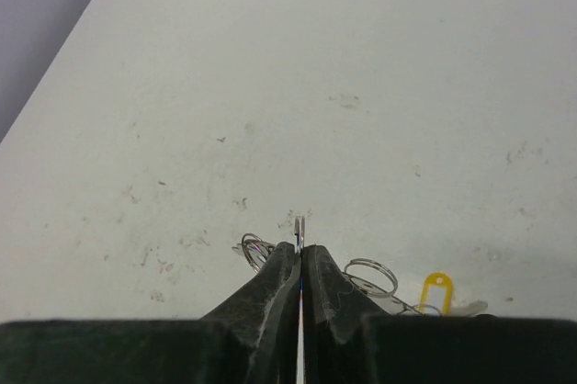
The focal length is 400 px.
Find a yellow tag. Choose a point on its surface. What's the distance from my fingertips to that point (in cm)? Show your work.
Where the fingertips would meet: at (300, 251), depth ≈ 14.9 cm
Yellow tag: at (436, 289), depth ≈ 32.9 cm
Ahead = object depth − fingertip depth = 32.9 − 14.9 = 18.0 cm
Right of the fingertips ≈ 10.9 cm
Down from the fingertips ≈ 5.4 cm
Total distance = √(ahead² + right² + down²) = √(18.0² + 10.9² + 5.4²) = 21.7 cm
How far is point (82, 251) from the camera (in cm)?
49.7
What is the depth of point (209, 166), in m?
0.474
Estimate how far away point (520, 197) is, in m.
0.332
